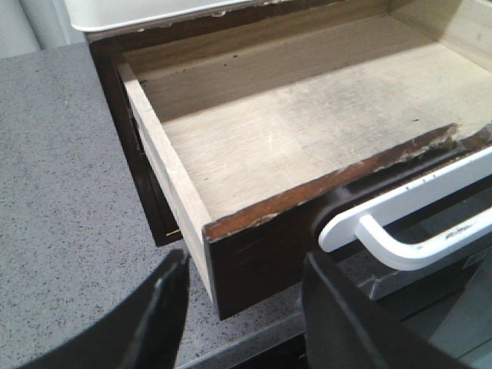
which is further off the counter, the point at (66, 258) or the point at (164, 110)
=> the point at (164, 110)
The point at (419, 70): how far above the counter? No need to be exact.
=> approximately 0.12 metres
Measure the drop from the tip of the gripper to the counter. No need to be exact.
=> approximately 0.20 metres
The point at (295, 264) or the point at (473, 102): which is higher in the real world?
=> the point at (295, 264)
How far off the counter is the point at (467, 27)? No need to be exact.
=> approximately 0.14 metres
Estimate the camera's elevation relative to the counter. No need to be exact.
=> approximately 0.31 metres
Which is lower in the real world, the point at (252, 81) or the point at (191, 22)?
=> the point at (252, 81)
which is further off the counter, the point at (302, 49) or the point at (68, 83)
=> the point at (302, 49)
